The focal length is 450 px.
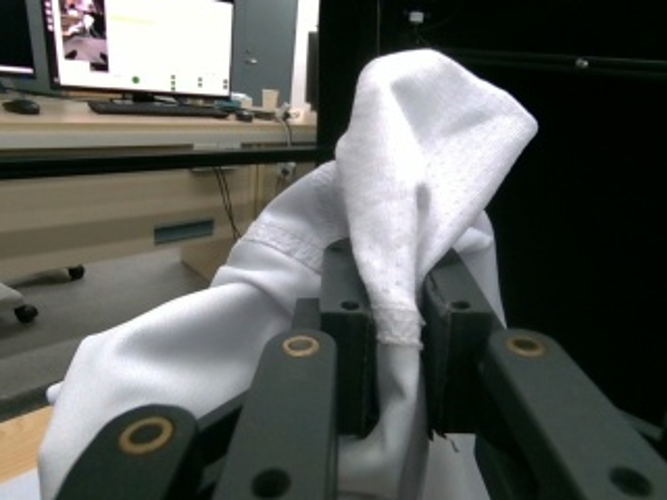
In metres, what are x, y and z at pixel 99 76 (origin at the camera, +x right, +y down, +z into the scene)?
(-0.782, -0.581, 1.513)

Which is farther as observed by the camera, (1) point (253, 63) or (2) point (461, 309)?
(1) point (253, 63)

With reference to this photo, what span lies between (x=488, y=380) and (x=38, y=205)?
4.677 feet

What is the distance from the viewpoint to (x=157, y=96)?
1654 millimetres

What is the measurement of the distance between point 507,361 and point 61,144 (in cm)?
133.7

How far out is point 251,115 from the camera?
5.365ft

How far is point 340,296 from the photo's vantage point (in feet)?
0.280

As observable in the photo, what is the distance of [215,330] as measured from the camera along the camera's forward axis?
0.404 feet

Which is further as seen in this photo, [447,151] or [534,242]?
[534,242]

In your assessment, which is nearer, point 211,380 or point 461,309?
point 461,309

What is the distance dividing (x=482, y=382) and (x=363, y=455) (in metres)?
0.026

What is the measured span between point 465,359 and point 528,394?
0.019 meters

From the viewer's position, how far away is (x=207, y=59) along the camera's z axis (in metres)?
1.696

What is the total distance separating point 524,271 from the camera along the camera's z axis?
1.308 m

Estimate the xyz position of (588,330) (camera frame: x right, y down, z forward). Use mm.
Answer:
(679, 213, 1186)

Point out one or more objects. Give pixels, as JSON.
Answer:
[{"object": "white cloth", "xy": [420, 165]}]

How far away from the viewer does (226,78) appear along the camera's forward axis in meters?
1.767

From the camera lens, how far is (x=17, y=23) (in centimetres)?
134.7
